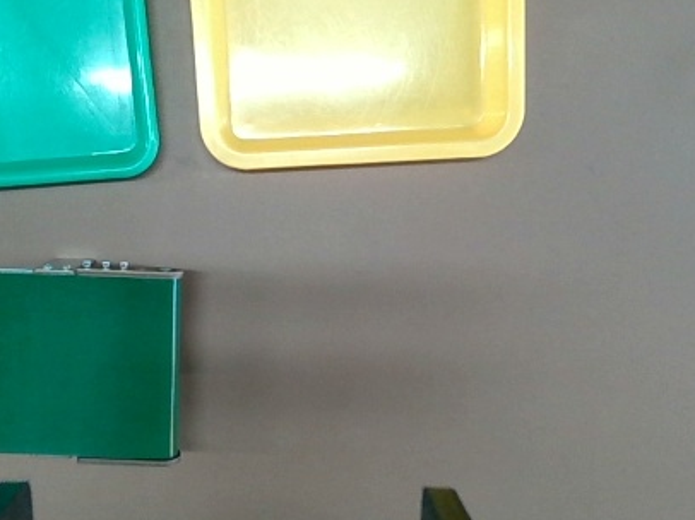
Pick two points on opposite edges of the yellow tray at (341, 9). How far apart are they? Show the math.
Actual size ≈ 26.4 cm
Edge pixels: (192, 9), (522, 9)
Apparent size = 522 - 192 = 330 px
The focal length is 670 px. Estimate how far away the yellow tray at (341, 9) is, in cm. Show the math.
Distance from the camera = focal length · actual size / apparent size = 670 · 26.4 / 330 = 53.6 cm
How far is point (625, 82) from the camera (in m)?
0.555
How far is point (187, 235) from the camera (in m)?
0.574
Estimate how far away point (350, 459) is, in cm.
60.4
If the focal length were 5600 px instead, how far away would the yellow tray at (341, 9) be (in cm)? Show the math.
Distance from the camera = focal length · actual size / apparent size = 5600 · 26.4 / 330 = 448.0 cm
